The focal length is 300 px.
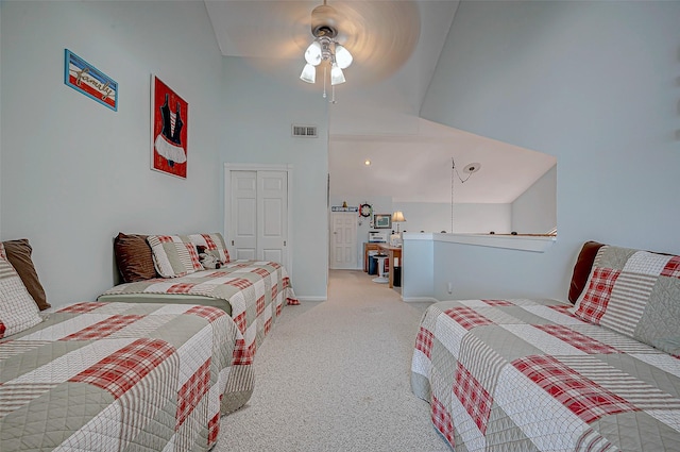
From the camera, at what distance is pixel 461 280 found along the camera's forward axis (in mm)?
3422

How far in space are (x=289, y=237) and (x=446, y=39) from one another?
10.7 feet

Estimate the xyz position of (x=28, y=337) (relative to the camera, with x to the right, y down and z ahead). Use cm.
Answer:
(-120, 43, 117)

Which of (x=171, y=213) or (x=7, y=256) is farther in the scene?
(x=171, y=213)

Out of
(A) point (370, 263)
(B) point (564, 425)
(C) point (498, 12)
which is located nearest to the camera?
(B) point (564, 425)

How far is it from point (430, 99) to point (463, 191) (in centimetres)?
352

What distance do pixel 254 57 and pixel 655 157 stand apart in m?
4.32

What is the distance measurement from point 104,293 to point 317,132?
121 inches

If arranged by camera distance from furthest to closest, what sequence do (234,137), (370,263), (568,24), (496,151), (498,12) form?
1. (370,263)
2. (496,151)
3. (234,137)
4. (498,12)
5. (568,24)

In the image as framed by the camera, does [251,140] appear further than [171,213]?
Yes

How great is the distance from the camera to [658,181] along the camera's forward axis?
1497 millimetres

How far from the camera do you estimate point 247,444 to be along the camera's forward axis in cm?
144

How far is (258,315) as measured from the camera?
257 cm

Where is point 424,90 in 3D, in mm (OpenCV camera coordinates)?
(1255, -2005, 4516)

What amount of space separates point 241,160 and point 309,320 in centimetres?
238

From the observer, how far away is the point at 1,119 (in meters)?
1.48

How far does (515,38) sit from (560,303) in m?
2.15

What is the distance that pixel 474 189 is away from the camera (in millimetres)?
7145

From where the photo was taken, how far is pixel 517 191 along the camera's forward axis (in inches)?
289

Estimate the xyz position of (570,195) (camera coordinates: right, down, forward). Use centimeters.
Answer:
(153, -20, 202)

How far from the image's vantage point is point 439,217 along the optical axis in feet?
26.2

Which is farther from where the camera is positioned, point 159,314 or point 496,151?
point 496,151

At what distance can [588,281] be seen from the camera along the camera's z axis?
1.61 metres
